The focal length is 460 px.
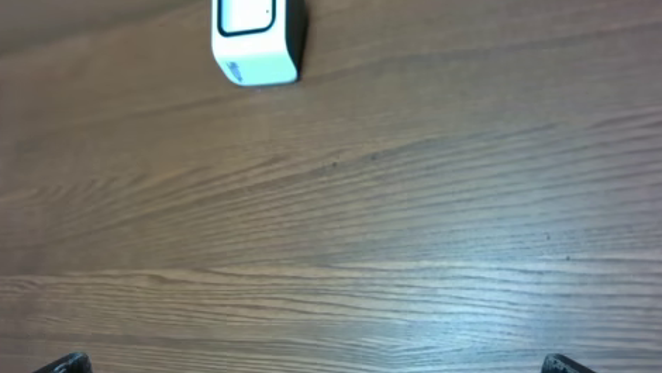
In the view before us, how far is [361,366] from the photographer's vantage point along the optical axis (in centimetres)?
39.2

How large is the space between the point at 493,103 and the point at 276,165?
0.225 m

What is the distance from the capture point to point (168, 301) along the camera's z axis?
0.479 m

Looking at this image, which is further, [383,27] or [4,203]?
[4,203]

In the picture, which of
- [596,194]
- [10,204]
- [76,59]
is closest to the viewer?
[596,194]

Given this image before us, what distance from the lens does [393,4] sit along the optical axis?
0.518m

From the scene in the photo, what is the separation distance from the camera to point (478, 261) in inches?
15.42

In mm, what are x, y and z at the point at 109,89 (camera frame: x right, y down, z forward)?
(-311, -136, 633)

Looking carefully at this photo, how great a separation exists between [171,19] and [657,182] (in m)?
0.598

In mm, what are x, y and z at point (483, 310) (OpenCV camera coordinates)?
(126, 102, 376)

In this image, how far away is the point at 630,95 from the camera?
15.77 inches

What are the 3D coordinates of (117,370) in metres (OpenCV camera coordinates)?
(-0.229, 0.198, 0.470)

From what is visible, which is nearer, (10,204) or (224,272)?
(224,272)

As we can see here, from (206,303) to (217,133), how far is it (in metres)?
0.199

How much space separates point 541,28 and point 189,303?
0.444 meters

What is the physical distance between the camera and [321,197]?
0.462 meters

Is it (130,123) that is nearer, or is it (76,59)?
(130,123)

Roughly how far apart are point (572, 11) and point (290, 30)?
27.4 centimetres

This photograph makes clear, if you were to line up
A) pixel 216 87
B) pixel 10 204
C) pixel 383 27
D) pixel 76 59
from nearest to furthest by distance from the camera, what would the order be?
pixel 383 27 < pixel 216 87 < pixel 10 204 < pixel 76 59

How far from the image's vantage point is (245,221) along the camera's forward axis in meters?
0.482

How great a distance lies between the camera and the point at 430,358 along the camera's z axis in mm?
376

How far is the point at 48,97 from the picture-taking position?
67.5cm

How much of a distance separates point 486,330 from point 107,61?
61.1cm
